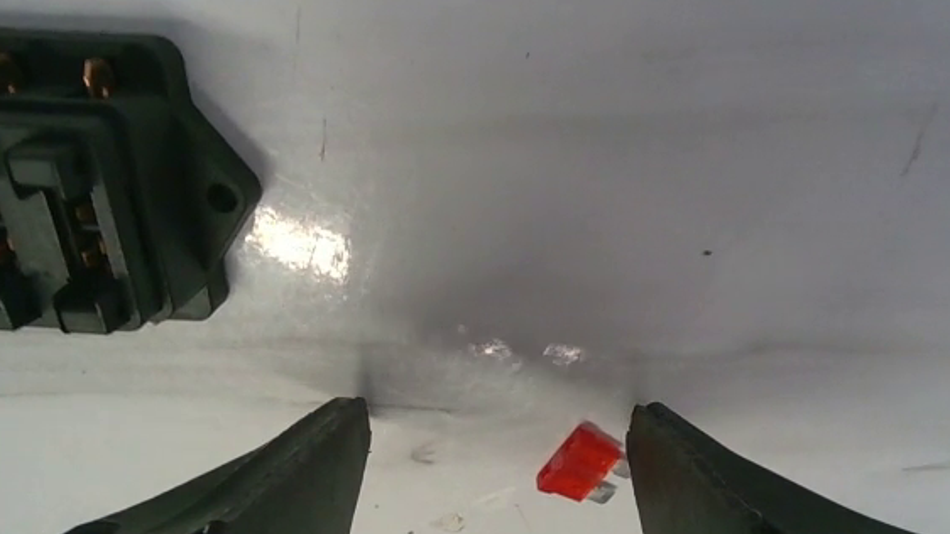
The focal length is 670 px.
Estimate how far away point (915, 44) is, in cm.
11.3
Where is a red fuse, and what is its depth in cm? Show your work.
Pixel: (578, 468)
Opposite edges: (564, 496), (613, 437)
Apparent size = sqrt((613 - 564)^2 + (496 - 437)^2) = 77 px
Real size ≈ 2.0 cm
Depth = focal length * real size / apparent size = 670 * 2.0 / 77 = 17.4 cm
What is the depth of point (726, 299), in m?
0.139
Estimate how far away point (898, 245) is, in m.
0.132
